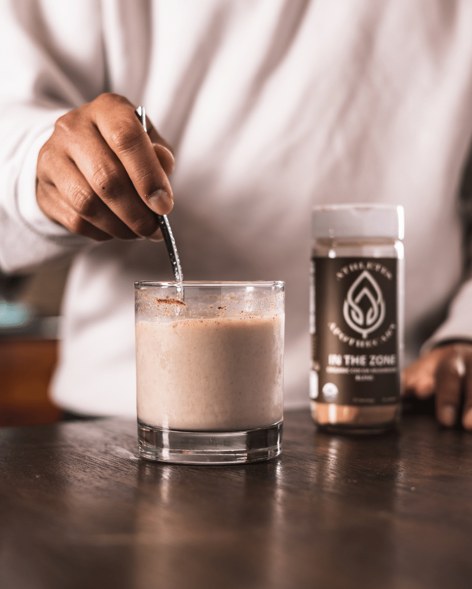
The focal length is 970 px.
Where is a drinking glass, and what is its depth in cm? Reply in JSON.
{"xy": [208, 370], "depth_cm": 49.7}
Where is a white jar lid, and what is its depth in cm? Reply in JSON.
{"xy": [357, 221], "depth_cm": 57.5}
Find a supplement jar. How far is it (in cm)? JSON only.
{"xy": [356, 317], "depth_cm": 57.0}
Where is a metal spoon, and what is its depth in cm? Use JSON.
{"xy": [164, 220], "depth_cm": 52.6}
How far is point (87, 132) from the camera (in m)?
0.528
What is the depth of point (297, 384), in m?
0.786
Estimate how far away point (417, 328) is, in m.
0.832
